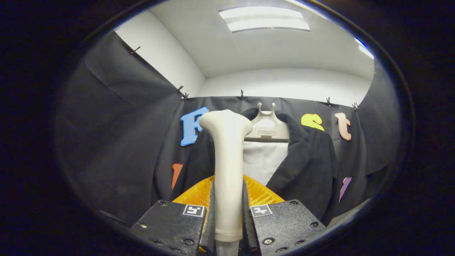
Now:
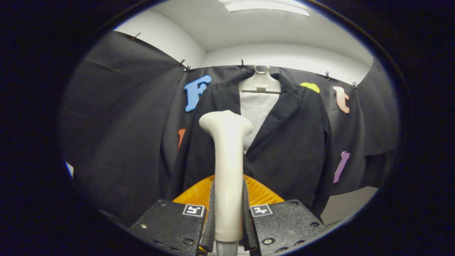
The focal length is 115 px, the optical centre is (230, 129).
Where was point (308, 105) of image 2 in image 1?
[319, 154]
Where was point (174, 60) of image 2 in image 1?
[172, 86]
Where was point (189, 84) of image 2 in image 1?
[185, 116]
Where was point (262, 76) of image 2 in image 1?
[267, 118]
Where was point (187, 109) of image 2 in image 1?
[182, 143]
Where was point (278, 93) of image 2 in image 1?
[287, 141]
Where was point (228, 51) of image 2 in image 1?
[227, 79]
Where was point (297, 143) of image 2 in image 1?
[305, 199]
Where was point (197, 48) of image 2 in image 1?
[197, 74]
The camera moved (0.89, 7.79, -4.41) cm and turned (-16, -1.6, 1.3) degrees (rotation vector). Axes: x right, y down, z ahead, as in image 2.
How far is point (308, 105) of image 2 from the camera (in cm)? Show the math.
In image 1: (319, 154)
Lens distortion: too large to triangulate
Estimated depth ≈ 25.5 cm
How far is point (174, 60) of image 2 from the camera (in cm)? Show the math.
In image 1: (172, 86)
Lens distortion: too large to triangulate
Estimated depth ≈ 82.9 cm
